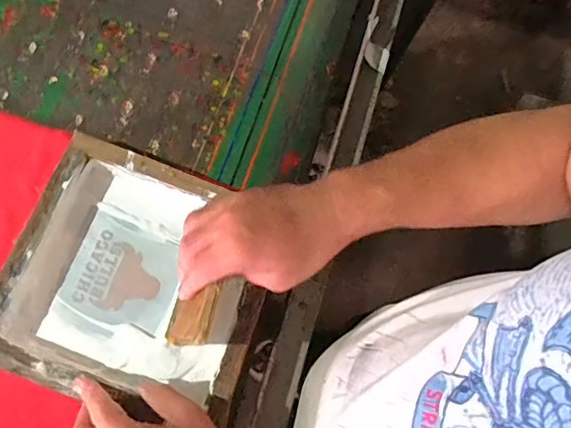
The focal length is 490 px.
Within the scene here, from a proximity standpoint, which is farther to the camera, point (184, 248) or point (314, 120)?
point (314, 120)

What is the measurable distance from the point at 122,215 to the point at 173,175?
77 mm

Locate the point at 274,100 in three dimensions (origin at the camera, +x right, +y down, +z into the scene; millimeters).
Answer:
(-16, -146, 617)

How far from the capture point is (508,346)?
314mm

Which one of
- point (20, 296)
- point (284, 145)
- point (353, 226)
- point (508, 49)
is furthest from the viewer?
point (508, 49)

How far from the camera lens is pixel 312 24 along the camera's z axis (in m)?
0.652

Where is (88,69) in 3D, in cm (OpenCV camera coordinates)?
(-25.1, -18.4, 59.1)

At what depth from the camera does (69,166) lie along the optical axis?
19.92 inches

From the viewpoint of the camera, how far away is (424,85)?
172.4 centimetres

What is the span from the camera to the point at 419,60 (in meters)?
1.721

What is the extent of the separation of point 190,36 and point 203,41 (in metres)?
0.019

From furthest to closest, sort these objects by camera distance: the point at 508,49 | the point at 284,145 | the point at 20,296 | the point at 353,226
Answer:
1. the point at 508,49
2. the point at 284,145
3. the point at 20,296
4. the point at 353,226

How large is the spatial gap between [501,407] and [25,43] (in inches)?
24.92

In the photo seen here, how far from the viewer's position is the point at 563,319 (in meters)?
0.290

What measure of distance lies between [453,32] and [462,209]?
152.2 cm

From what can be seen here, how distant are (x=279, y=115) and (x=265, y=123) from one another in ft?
0.073

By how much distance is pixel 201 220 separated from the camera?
1.395 ft

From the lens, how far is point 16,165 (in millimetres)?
541

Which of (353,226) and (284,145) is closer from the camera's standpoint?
(353,226)

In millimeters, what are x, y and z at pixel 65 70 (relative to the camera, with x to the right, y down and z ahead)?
(-280, -182, 587)

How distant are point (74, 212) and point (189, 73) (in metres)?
0.229

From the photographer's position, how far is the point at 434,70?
5.709ft

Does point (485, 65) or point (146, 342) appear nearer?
point (146, 342)
